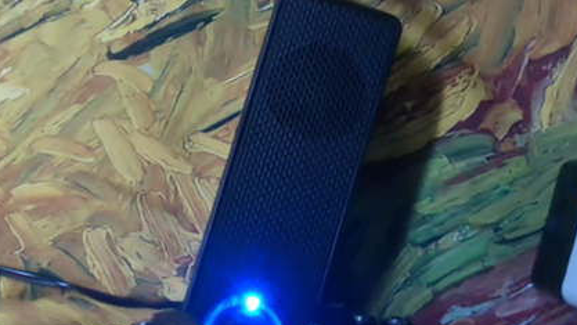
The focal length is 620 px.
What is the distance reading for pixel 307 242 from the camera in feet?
0.91

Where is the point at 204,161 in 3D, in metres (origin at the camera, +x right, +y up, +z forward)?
(-0.045, 0.001, 0.328)

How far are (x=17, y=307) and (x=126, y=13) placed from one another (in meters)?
0.16

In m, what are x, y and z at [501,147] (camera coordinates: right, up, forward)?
(0.111, 0.008, 0.332)

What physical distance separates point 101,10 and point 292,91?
124mm

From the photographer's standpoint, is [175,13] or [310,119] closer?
[310,119]

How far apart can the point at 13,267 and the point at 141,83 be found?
4.60 inches

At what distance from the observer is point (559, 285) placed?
30.5 cm

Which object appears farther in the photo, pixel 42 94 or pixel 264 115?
pixel 42 94

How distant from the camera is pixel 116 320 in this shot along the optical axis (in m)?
0.32

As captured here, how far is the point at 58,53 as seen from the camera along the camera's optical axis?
12.81 inches

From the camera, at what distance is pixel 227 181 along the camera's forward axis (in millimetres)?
274

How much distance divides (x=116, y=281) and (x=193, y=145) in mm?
81

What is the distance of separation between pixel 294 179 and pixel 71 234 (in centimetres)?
12.9

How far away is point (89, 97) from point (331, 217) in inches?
5.73

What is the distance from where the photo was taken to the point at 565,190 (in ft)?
1.05

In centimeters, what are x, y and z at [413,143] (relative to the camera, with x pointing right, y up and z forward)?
(6.5, 1.0, 33.2)

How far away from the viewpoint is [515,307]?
0.33 metres

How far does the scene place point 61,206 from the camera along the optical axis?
1.064ft

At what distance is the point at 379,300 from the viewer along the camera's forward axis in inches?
12.90

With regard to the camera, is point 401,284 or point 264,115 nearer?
point 264,115
